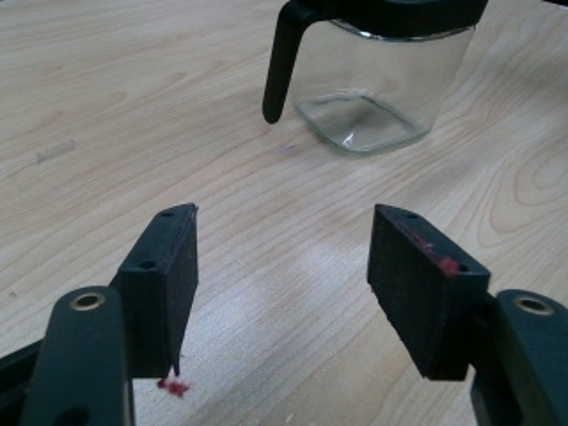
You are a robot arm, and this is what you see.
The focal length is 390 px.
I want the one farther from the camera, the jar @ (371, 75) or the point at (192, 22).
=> point at (192, 22)
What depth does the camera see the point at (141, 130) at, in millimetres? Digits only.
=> 222
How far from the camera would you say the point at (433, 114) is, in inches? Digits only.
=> 9.0
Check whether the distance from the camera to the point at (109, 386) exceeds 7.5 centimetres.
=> no
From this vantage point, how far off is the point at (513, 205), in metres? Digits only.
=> 0.208
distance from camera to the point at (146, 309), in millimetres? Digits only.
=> 70
